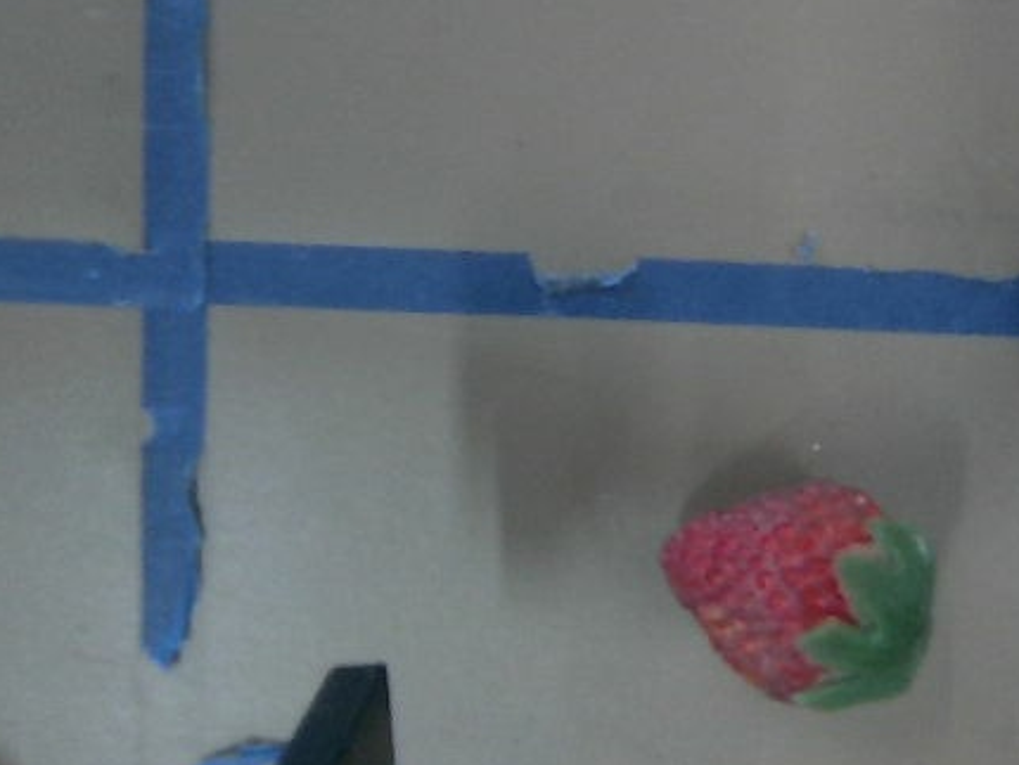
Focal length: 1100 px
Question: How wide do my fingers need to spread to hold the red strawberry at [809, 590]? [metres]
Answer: 0.033 m

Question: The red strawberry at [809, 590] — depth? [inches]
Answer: 5.9 in

